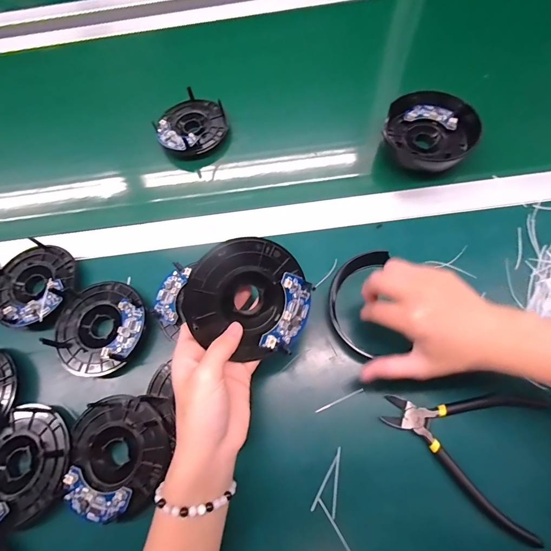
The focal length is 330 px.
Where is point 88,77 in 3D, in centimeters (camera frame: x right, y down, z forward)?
(-50.5, -53.6, 88.3)

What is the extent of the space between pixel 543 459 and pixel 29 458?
522 mm

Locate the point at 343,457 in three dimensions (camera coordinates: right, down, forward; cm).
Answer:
(6.4, 17.1, 30.7)

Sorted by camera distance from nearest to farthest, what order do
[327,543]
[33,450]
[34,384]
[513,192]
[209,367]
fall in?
[209,367], [327,543], [33,450], [34,384], [513,192]

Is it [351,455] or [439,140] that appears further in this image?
[439,140]

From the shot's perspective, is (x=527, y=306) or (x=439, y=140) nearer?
(x=527, y=306)

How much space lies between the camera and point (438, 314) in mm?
248

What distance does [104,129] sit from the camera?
1023mm

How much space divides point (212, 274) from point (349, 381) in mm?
182

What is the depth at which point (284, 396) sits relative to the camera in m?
0.326

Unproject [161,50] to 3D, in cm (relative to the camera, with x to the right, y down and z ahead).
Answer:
(-32.1, -63.2, 91.8)

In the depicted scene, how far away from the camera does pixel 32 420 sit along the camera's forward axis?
1.079 ft

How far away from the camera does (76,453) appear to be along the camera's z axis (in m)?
0.312

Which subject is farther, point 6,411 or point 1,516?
point 6,411

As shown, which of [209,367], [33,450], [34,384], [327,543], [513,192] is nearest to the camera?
[209,367]

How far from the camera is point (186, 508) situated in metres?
0.222

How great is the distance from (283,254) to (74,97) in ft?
3.179

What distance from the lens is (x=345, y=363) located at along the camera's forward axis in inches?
13.43

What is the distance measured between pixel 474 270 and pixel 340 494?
0.899 feet

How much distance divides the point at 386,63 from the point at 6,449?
100.2cm

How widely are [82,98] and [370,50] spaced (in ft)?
2.590

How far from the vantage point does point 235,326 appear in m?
0.260

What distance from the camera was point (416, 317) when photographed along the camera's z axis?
250 millimetres
